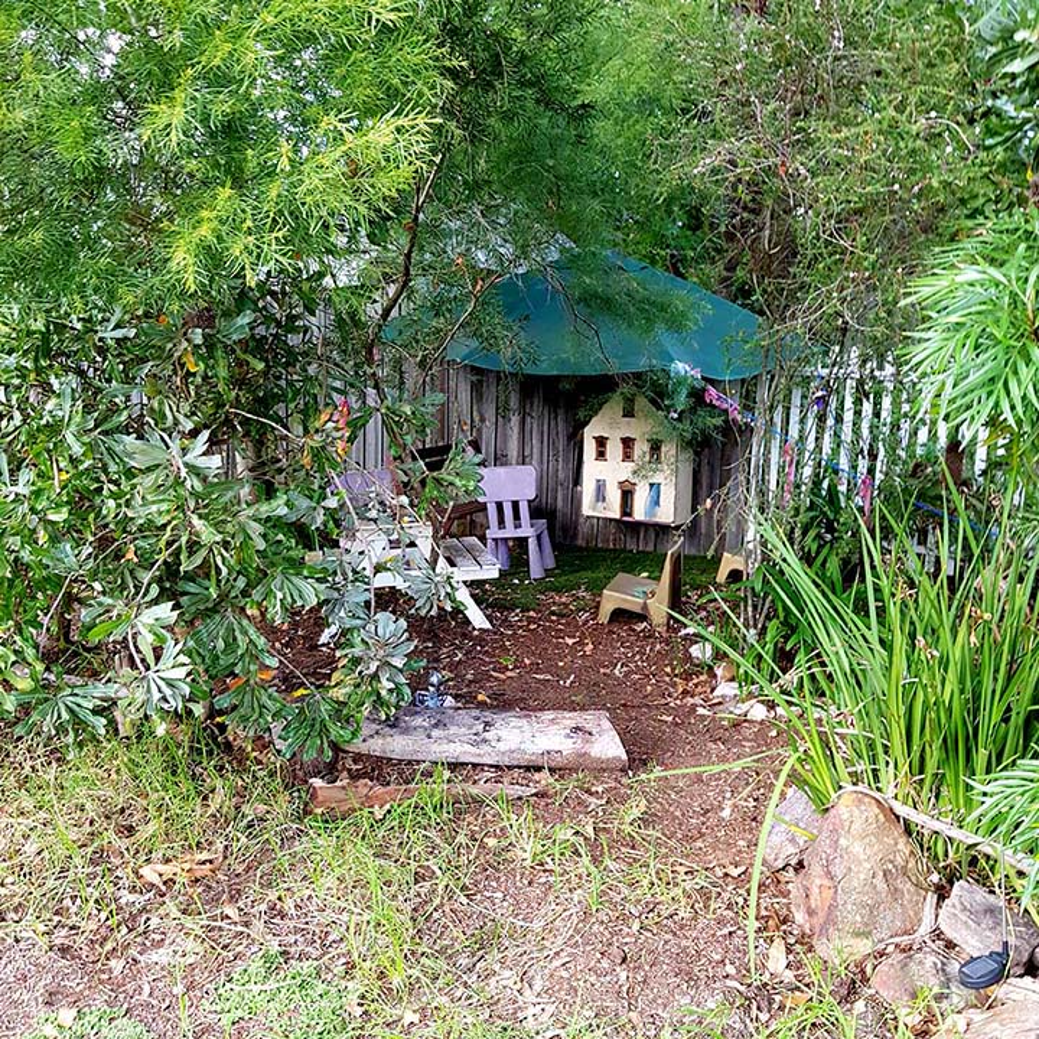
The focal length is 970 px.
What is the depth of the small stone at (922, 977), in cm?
191.1
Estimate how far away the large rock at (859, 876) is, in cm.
205.1
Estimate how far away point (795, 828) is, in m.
2.389
